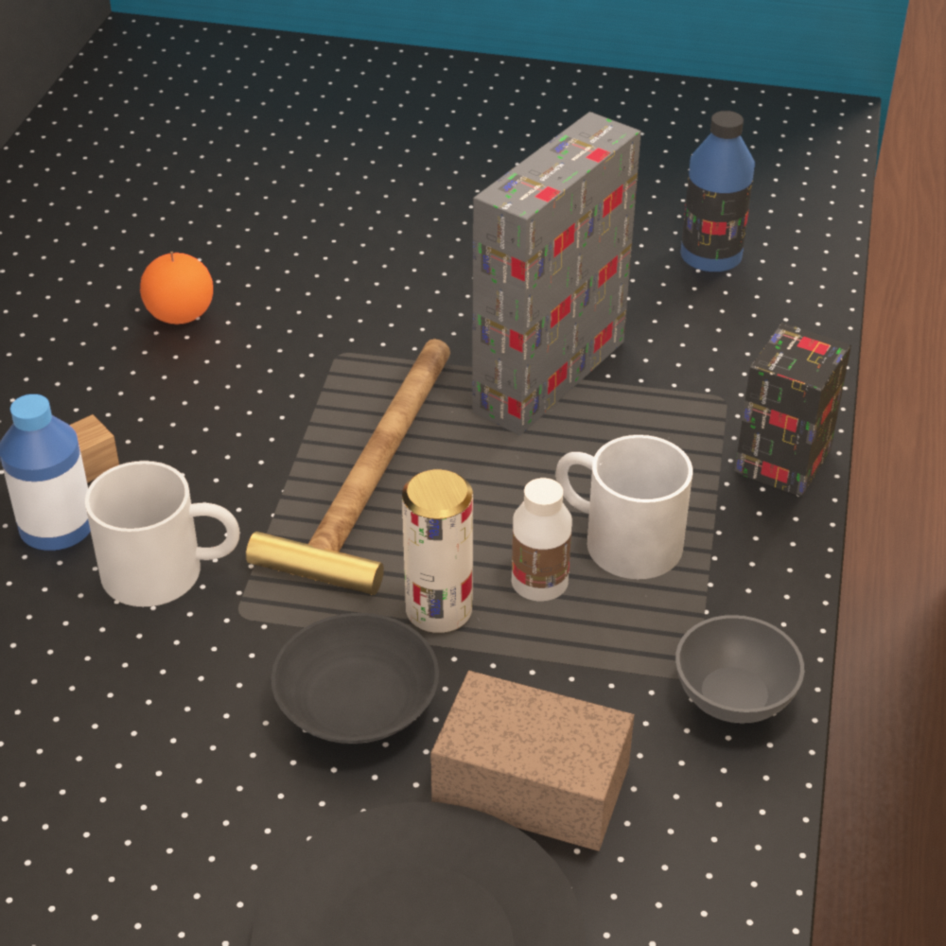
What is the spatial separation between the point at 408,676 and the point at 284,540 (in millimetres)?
168

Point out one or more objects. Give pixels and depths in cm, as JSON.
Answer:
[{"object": "bottle", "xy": [718, 197], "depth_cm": 163.7}]

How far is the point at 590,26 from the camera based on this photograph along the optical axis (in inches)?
77.65

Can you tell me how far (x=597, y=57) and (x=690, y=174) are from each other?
0.405 m

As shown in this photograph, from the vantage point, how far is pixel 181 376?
1.570 meters

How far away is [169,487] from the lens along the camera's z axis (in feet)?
4.479

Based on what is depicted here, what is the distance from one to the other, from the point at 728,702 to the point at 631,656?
0.086m

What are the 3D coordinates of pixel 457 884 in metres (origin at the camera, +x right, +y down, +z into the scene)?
(-0.011, 0.283, 1.157)

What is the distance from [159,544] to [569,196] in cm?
44.0

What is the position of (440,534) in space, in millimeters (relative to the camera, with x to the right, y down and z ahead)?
(-24, 45, 1254)

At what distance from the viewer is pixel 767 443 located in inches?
56.45

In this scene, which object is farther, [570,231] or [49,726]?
[570,231]

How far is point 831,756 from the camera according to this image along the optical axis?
2.209m

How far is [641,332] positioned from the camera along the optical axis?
162.2cm

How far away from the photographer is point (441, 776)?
118.6 cm

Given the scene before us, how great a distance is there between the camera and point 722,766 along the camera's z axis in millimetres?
1238

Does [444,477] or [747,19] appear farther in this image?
[747,19]

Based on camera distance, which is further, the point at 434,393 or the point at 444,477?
the point at 434,393
